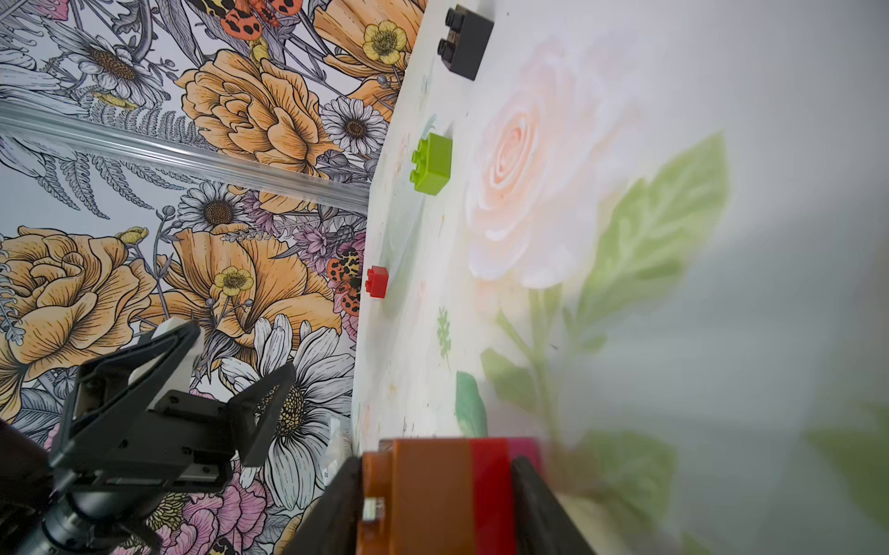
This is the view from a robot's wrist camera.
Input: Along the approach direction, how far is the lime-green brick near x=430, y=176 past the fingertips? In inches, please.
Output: About 7 in along the axis.
